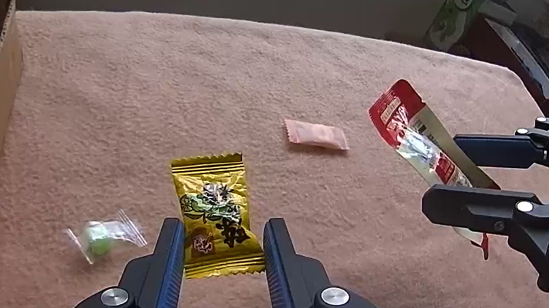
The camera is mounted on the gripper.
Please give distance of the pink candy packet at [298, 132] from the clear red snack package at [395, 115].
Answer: 10.1 centimeters.
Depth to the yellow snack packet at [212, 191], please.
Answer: 12.7 centimeters.
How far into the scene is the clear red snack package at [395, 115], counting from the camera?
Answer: 15.7 centimeters.
